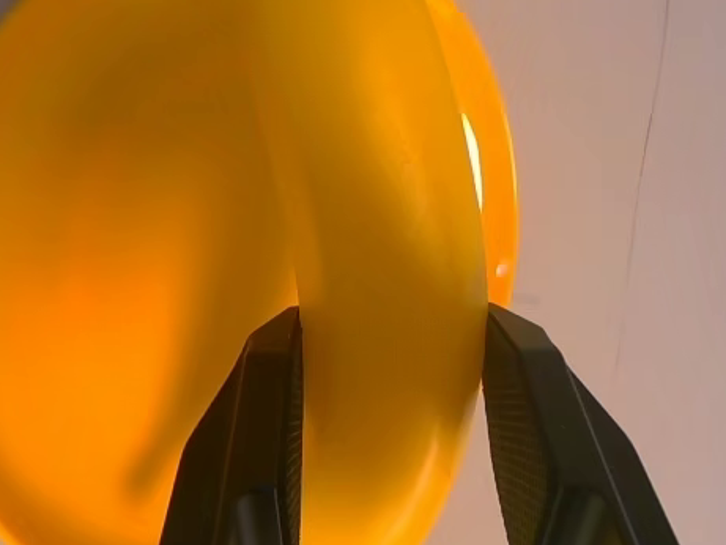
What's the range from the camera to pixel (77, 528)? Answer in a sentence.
It's about 151 mm away.
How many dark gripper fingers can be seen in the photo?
Two dark gripper fingers can be seen.
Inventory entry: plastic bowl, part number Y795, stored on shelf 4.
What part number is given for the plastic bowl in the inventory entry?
Y795
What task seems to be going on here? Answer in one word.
Grasping
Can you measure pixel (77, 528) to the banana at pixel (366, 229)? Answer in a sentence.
It comes to 111 mm.
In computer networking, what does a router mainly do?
Forwards data between networks
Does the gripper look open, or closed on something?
It looks closed around a smooth, curved yellow object.
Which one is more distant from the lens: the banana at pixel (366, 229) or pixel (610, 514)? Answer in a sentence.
The banana at pixel (366, 229) is further away.
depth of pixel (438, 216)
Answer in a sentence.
I'd say 109 mm.
